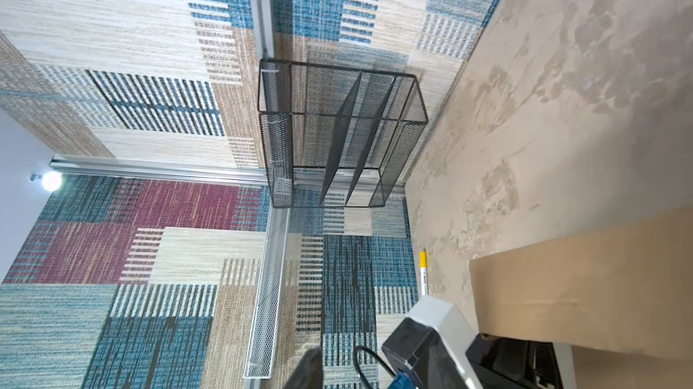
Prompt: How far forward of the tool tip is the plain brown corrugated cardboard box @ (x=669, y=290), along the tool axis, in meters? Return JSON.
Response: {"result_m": 0.022}

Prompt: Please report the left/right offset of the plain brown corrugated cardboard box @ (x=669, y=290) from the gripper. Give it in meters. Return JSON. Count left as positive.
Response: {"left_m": -0.115}

